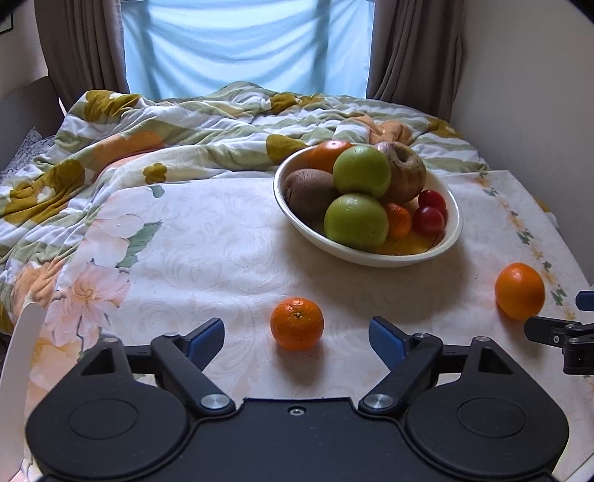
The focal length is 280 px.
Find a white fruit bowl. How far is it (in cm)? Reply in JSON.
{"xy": [297, 161], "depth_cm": 29.9}
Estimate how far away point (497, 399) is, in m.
0.052
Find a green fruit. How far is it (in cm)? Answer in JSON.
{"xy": [362, 169], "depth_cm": 21.6}
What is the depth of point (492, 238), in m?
0.275
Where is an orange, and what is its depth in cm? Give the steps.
Position in the image: (296, 320)
Endpoints: (270, 324), (323, 324)
Size in the image = 323 - 270 = 53 px
Actual size: about 3.5 cm
Depth = focal length * actual size / size in the image = 280 * 3.5 / 53 = 18.5 cm
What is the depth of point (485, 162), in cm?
75.6
